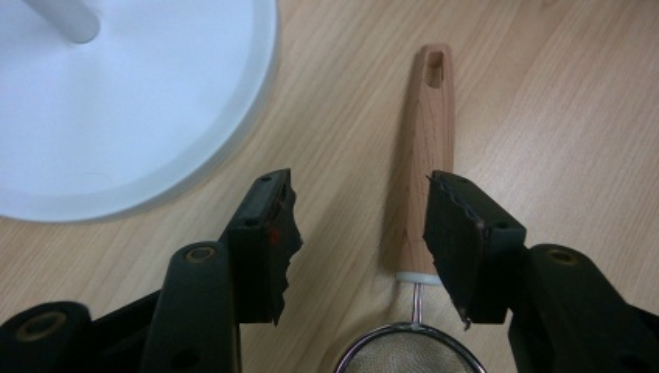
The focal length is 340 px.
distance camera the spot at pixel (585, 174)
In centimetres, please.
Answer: Maybe 17.3 cm.
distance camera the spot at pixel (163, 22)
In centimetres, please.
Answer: Maybe 18.3 cm.
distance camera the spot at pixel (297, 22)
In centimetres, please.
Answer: Maybe 19.2 cm.
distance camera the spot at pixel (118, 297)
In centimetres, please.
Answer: Maybe 16.8 cm.
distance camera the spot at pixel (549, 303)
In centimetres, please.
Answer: Maybe 5.8 cm.
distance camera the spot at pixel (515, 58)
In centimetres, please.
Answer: Maybe 18.5 cm.
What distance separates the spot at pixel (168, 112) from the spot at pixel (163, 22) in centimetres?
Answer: 5.3 cm
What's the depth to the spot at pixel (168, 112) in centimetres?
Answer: About 17.4 cm from the camera.
